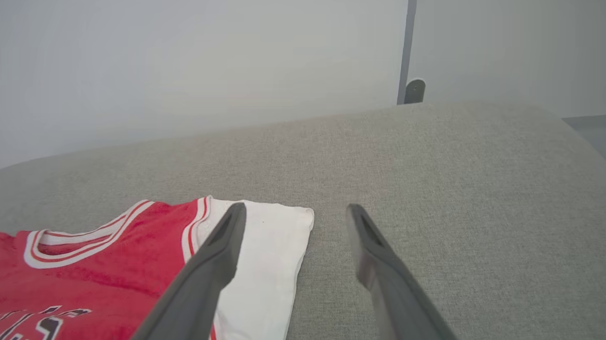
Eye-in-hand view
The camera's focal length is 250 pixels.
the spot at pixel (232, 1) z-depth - 0.42 meters
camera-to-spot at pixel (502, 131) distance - 0.33 meters
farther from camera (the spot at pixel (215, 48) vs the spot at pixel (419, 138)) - the spot at pixel (215, 48)
